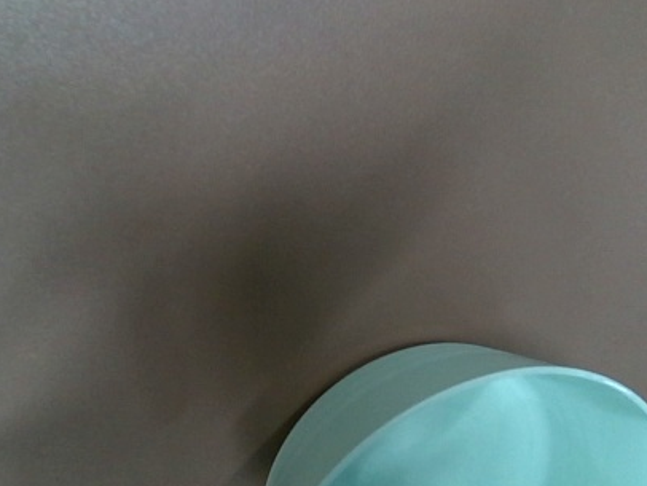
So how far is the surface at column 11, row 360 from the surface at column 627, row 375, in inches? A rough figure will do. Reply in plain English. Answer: Taking depth into account, the surface at column 11, row 360 and the surface at column 627, row 375 are 7 in apart.
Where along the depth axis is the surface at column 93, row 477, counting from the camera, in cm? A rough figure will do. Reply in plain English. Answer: From the lens, the surface at column 93, row 477 is about 15 cm away.
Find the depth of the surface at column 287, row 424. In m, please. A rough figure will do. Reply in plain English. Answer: The surface at column 287, row 424 sits 0.17 m from the camera.
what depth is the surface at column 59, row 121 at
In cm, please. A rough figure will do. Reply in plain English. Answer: Seen from the camera, the surface at column 59, row 121 lies at a depth of 13 cm.
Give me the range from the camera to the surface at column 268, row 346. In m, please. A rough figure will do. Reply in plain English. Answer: The camera is separated from the surface at column 268, row 346 by 0.16 m.
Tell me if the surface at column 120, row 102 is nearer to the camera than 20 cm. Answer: Yes
